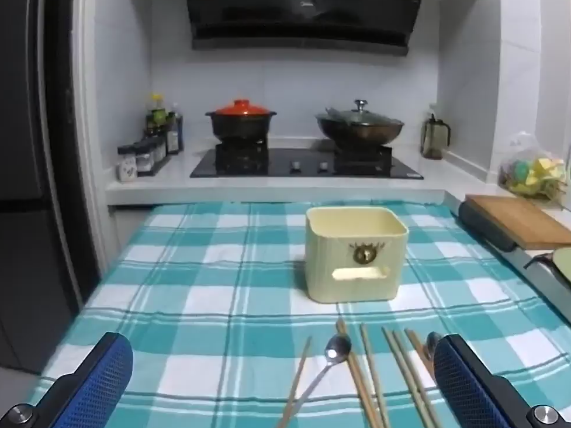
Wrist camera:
nearer the camera, the small spoon near (337, 349) or the cream utensil box near (357, 246) = small spoon
width across the cream utensil box near (357, 246) (centimetres) = 16.5
